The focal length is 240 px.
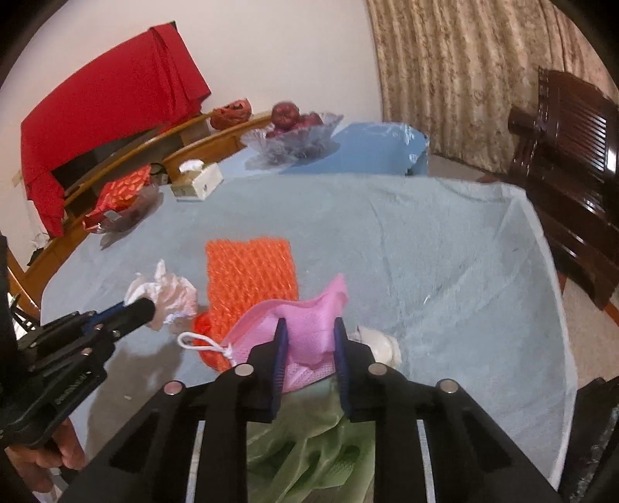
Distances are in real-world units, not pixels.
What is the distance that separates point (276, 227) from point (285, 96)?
65.71 inches

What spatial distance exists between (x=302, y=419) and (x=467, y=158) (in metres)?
2.189

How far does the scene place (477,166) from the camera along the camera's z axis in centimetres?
149.1

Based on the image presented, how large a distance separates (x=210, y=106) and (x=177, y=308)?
1.597 metres

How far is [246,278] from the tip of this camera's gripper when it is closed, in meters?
0.063

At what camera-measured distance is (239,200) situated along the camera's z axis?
0.417m

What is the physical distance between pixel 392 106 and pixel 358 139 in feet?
6.049

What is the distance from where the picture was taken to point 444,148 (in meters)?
1.668

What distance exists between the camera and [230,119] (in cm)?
108.6

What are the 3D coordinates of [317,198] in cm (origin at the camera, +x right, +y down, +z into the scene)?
(1.1, -9.8, 34.5)

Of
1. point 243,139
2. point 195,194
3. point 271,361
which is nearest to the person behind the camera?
point 271,361

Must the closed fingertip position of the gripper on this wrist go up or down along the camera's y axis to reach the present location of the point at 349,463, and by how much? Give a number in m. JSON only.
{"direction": "down", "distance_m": 0.068}

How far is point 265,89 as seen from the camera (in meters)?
1.352

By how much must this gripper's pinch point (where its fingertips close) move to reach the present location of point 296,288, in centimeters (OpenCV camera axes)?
(-1.1, -1.8, 4.9)

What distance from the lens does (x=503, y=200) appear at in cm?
22.5

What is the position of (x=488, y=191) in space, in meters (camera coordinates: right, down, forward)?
(0.249, -0.101, 0.250)

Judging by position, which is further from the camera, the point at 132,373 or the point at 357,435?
the point at 132,373

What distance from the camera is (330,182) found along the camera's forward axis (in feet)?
1.173

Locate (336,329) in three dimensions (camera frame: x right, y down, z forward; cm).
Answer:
(1.3, 3.1, 11.0)

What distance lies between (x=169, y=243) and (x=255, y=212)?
6.67 inches

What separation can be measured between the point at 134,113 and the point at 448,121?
2230 mm

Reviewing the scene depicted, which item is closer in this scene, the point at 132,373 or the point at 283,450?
the point at 283,450

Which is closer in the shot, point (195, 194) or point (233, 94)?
point (195, 194)

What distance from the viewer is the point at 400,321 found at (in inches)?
6.99

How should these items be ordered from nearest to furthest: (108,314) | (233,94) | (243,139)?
1. (108,314)
2. (243,139)
3. (233,94)

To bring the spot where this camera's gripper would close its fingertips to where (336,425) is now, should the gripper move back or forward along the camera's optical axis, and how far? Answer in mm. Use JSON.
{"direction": "back", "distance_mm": 29}

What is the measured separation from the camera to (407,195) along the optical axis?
0.292 metres
